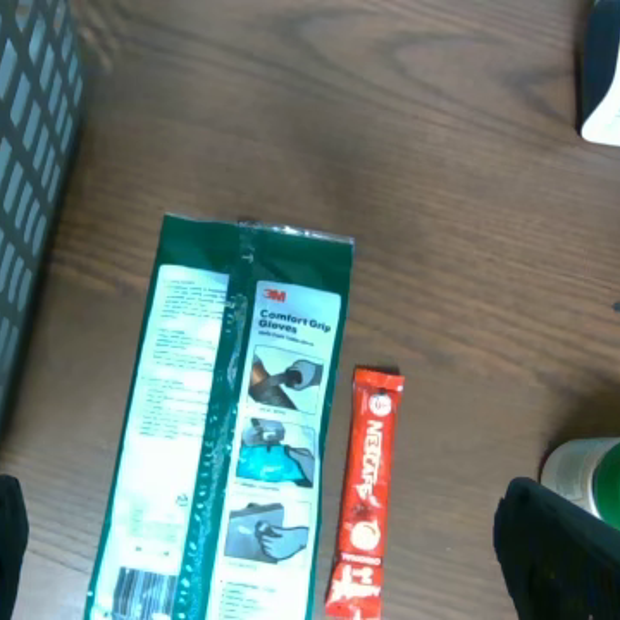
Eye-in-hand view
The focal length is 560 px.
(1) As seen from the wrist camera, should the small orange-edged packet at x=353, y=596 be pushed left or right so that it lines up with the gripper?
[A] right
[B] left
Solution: [B]
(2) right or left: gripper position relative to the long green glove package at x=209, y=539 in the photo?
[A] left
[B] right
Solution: [B]
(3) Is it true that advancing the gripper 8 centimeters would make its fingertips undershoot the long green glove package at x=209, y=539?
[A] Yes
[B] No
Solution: [A]
